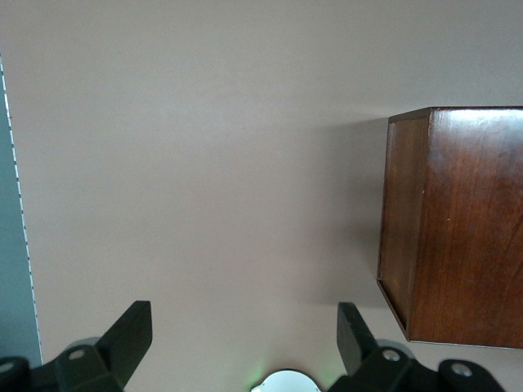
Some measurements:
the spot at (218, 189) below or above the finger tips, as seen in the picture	above
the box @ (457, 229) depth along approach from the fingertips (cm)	27.4
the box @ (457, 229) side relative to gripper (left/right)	right
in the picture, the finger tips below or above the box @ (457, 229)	below
